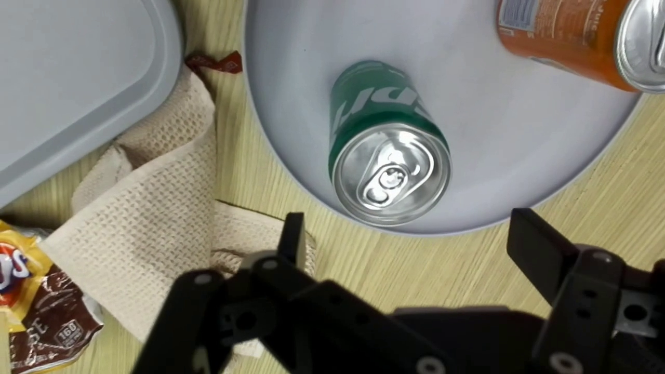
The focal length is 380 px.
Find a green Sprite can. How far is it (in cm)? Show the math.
Position in the image: (391, 176)
Edges: (329, 174), (429, 114)
Apparent span = √((429 - 329)² + (174 - 114)²) = 117 px
Physical span ≈ 5.2 cm
Depth = focal length · physical span / apparent span = 380 · 5.2 / 117 = 16.9 cm
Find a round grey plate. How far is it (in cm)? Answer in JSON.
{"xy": [493, 140], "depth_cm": 27.8}
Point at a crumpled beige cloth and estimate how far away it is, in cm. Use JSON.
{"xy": [151, 224], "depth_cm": 24.2}
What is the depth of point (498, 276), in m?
0.349
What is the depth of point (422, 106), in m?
0.181
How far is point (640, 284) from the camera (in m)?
0.108
